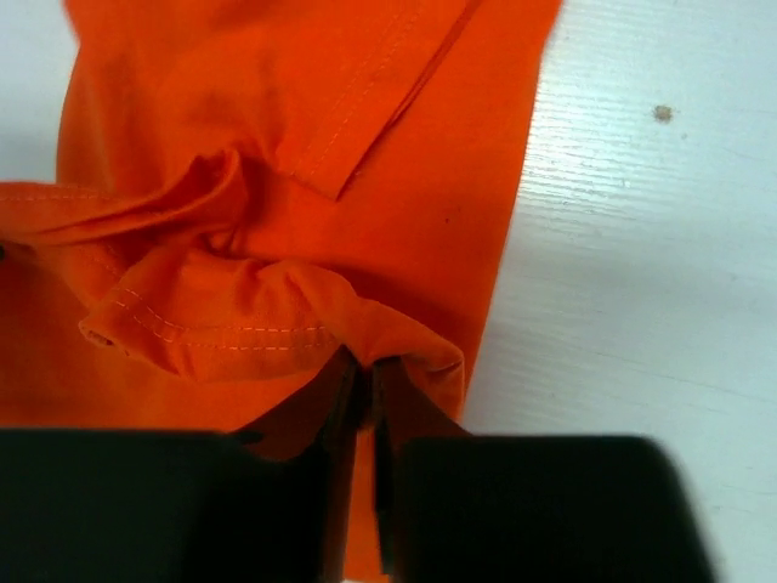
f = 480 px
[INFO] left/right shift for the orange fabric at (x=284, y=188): 36 mm to the left
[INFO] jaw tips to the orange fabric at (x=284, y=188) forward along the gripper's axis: 74 mm
